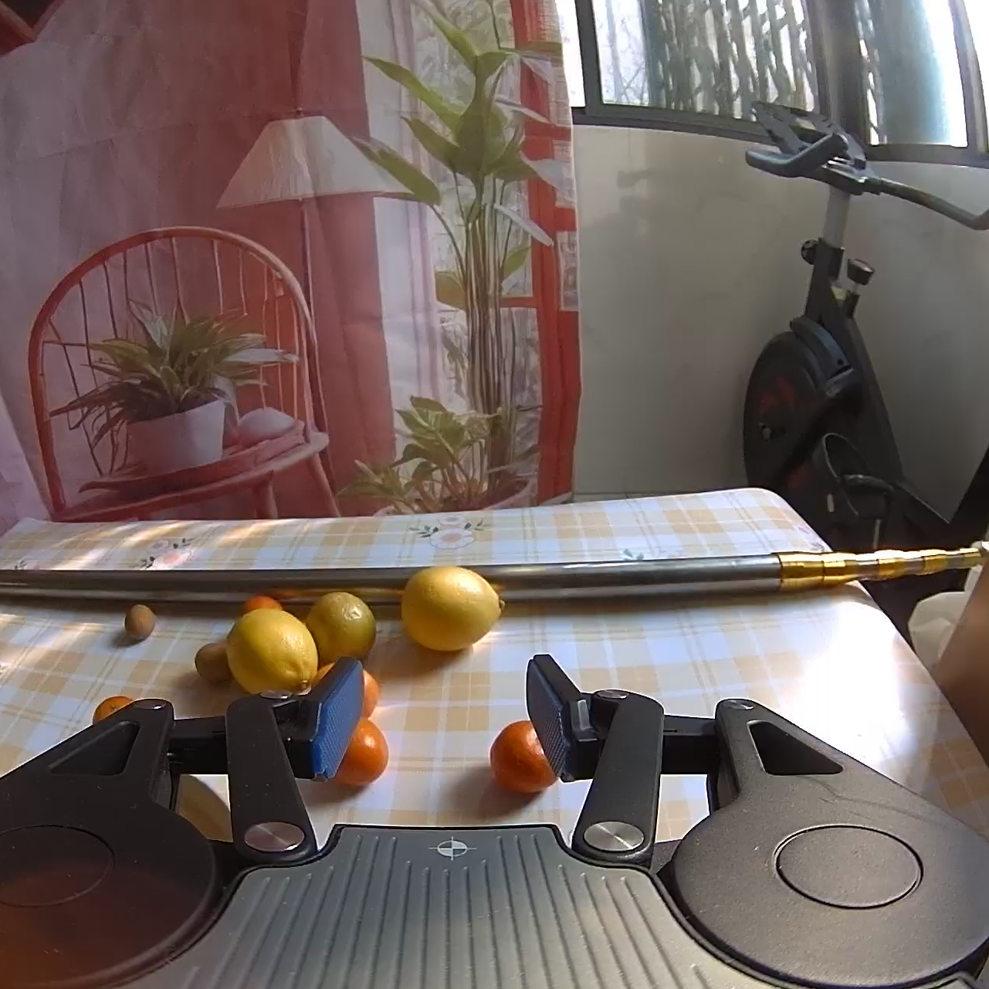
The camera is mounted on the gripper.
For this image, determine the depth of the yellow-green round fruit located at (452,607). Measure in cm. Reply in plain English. Around 35.6 cm.
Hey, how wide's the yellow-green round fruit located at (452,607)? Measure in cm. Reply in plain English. About 5.8 cm across.
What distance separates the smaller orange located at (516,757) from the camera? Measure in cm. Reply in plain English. Roughly 26.8 cm.
